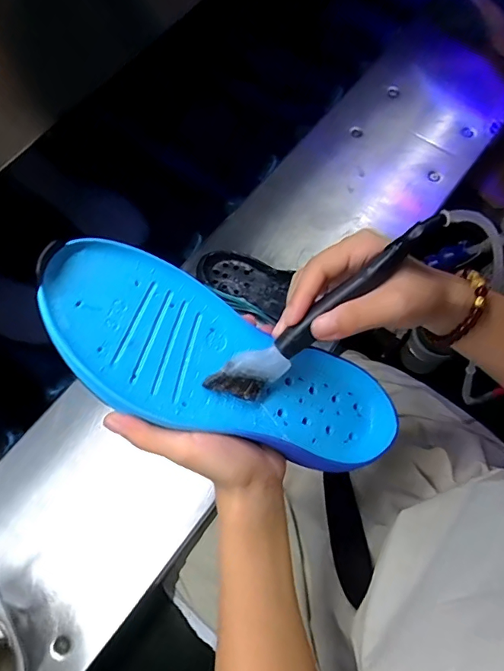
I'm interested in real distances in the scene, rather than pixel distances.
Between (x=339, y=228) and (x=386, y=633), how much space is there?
52.5cm

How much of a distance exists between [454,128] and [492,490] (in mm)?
667

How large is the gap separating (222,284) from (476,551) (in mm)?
434

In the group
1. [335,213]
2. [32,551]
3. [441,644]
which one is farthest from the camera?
[335,213]

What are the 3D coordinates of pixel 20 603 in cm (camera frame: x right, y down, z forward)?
(-25.8, 30.0, 50.6)

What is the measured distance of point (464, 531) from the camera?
28.1cm

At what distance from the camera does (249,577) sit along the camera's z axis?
11.45 inches

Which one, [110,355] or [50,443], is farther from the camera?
[50,443]

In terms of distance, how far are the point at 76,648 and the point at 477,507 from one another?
455mm

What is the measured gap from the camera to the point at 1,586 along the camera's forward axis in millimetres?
508

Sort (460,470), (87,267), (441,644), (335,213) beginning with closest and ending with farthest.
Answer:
1. (441,644)
2. (87,267)
3. (460,470)
4. (335,213)

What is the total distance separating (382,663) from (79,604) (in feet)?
1.302

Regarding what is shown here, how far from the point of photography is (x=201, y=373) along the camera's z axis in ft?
0.982

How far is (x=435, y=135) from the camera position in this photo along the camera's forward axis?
753mm

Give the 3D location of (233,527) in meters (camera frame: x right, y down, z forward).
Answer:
(-0.012, 0.124, 0.291)

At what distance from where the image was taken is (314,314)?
280 mm

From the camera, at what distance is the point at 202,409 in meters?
0.290

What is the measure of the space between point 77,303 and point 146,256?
2.05 inches

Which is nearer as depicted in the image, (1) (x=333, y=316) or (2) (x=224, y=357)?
(1) (x=333, y=316)

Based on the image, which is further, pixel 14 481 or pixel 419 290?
pixel 14 481

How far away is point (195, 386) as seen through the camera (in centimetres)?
29.5

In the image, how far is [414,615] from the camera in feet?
0.836

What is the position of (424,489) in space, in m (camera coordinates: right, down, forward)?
(0.162, 0.145, 0.426)
